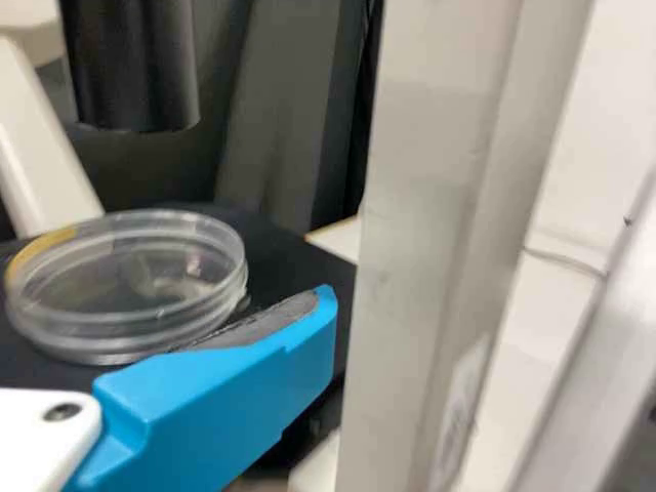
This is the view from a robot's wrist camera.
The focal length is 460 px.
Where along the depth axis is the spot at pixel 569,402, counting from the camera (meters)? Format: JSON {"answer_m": 0.124}
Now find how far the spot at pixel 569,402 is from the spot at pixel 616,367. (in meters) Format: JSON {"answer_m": 0.015}
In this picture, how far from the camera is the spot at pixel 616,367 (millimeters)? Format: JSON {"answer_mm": 119}
